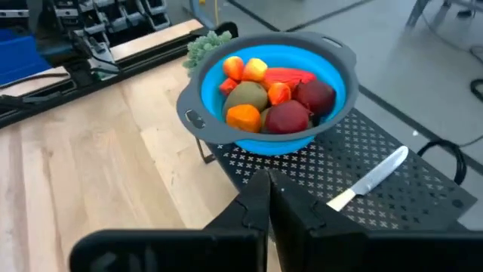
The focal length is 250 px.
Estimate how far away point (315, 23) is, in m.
2.505
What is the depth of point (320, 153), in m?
0.323
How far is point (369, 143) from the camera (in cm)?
32.8
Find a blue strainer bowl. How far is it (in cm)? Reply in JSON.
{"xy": [211, 90], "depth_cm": 33.1}
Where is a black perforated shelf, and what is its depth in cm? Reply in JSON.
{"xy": [317, 170], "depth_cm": 30.9}
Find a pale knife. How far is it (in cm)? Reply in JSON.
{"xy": [370, 181], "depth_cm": 29.1}
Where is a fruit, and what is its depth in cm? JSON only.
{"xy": [272, 95], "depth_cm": 30.8}
